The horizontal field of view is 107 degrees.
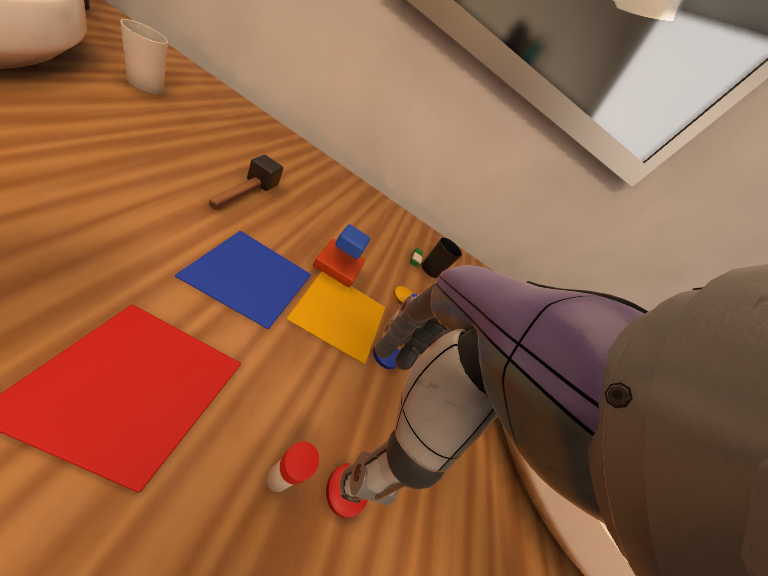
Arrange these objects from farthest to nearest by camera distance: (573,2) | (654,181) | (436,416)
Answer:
(654,181)
(573,2)
(436,416)

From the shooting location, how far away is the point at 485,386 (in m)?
0.08

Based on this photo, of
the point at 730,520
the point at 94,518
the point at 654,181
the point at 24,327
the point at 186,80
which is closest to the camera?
the point at 730,520

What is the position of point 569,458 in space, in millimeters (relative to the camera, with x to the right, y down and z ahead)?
(35, 32, 53)

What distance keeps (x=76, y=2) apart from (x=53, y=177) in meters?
0.36

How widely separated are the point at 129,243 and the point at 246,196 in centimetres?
22.4

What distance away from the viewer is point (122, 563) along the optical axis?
216mm

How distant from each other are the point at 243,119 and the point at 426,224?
0.58m

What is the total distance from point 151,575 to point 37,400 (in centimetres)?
17.4

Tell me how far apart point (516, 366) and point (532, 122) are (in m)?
0.91

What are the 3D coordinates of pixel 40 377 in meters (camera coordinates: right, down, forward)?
(-0.306, 0.080, 0.253)

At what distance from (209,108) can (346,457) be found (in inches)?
31.94

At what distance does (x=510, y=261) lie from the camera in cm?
100.2

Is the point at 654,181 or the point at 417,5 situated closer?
the point at 417,5

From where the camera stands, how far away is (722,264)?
2.790ft

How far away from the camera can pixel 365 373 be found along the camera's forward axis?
0.44 meters

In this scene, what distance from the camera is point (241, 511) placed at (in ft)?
0.88

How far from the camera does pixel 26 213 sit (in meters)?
0.33

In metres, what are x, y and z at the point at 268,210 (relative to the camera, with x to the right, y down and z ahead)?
(-0.227, -0.152, 0.558)

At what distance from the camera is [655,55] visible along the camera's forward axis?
607 millimetres

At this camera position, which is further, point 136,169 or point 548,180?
point 548,180

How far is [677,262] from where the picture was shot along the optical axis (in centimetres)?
87.6

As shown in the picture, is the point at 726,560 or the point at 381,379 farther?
the point at 381,379
